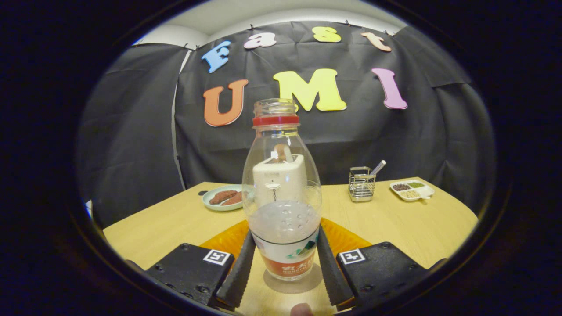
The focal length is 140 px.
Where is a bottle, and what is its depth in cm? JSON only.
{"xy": [282, 194], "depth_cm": 9.0}
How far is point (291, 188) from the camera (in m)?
0.090
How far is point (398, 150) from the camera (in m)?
0.557
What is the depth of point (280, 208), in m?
0.090
